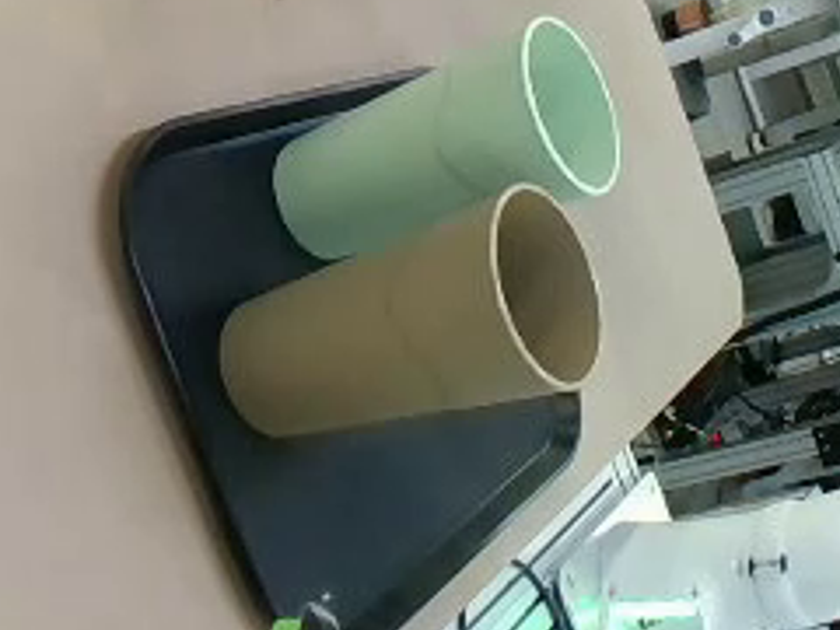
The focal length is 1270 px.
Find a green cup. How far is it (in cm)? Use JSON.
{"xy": [519, 110], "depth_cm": 55.3}
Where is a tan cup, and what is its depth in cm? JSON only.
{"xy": [474, 313], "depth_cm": 48.7}
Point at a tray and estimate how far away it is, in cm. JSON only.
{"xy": [355, 519], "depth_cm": 61.4}
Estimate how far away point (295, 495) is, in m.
0.579
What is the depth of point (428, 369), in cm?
50.4
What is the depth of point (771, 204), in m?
3.028
